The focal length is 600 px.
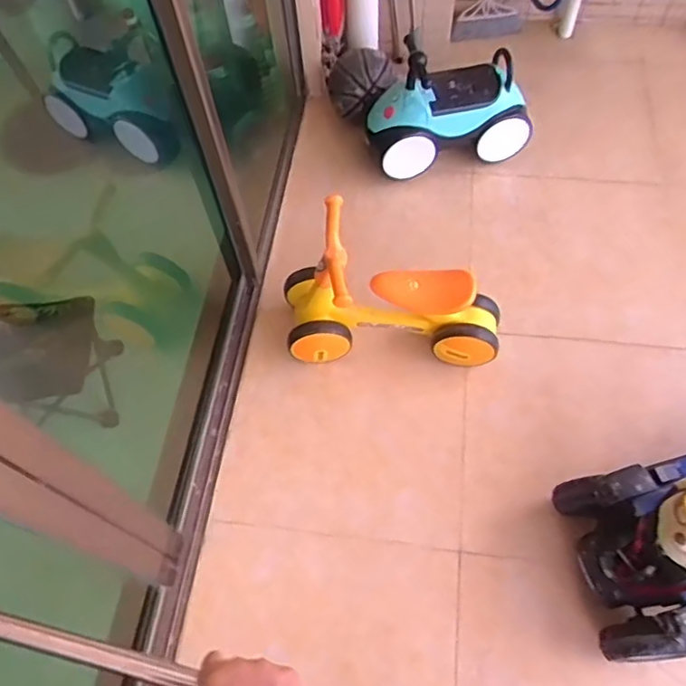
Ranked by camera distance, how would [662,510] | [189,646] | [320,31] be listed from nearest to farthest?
[662,510]
[189,646]
[320,31]

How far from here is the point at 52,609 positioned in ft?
3.676

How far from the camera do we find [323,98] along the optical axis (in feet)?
5.941

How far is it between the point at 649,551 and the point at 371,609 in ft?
1.866

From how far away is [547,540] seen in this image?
1298 mm

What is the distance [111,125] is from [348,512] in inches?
49.25

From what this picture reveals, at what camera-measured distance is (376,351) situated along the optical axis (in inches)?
56.29

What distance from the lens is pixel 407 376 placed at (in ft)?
4.674

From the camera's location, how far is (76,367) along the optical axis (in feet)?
4.556

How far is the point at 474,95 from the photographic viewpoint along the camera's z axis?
1545mm

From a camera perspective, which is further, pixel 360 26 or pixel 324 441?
pixel 360 26

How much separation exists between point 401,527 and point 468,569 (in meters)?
0.169

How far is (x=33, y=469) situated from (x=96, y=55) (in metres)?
1.336

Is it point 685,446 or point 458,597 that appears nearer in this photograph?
point 458,597

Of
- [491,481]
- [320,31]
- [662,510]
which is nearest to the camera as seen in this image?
[662,510]

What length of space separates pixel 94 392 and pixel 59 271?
291 millimetres

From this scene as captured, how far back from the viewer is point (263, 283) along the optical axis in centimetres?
158.0

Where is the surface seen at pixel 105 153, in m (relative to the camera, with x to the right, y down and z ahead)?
(-0.706, -0.563, 1.774)

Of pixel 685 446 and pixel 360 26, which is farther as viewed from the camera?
pixel 360 26

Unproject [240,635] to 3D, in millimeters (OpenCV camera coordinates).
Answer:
(-216, 616, 1256)

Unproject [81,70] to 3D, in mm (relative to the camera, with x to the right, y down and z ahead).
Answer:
(-743, -777, 1699)

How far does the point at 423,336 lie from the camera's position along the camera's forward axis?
143.5 cm

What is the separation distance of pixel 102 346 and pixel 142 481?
13.66 inches
